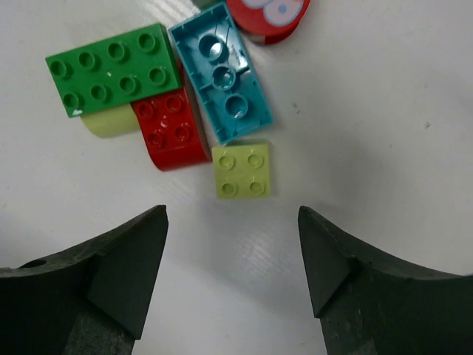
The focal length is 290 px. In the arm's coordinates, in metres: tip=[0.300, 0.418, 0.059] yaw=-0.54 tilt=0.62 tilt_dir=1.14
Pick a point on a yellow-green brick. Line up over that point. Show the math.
Yellow-green brick: pixel (240, 166)
Where the gripper would land: (236, 198)
Error right in the image ≈ 0.003 m
Error up in the image ≈ 0.020 m
Image right, in the arm's axes = (cos(yaw), sin(yaw)) = (cos(-0.54), sin(-0.54)) = (0.858, -0.514)
Image up, in the arm's axes = (-sin(yaw), cos(yaw)) = (0.514, 0.858)
Move = error right * image right + error up * image up = 0.003 * (0.858, -0.514) + 0.020 * (0.514, 0.858) = (0.013, 0.016) m
Goal = tip + move = (0.300, 0.418) + (0.013, 0.016) = (0.313, 0.434) m
Distance to move = sqrt(0.013^2 + 0.016^2) = 0.021 m
Already lined up (within 0.02 m)? 0.021 >= 0.02, so no
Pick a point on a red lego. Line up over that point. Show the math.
Red lego: pixel (168, 116)
Where the gripper would land: (236, 198)
Error right in the image ≈ -0.035 m
Error up in the image ≈ 0.048 m
Image right, in the arm's axes = (cos(yaw), sin(yaw)) = (cos(-0.54), sin(-0.54)) = (0.858, -0.514)
Image up, in the arm's axes = (-sin(yaw), cos(yaw)) = (0.514, 0.858)
Move = error right * image right + error up * image up = -0.035 * (0.858, -0.514) + 0.048 * (0.514, 0.858) = (-0.005, 0.059) m
Goal = tip + move = (0.300, 0.418) + (-0.005, 0.059) = (0.295, 0.477) m
Distance to move = sqrt((-0.005)^2 + 0.059^2) = 0.059 m
Already lined up (within 0.02 m)? 0.059 >= 0.02, so no
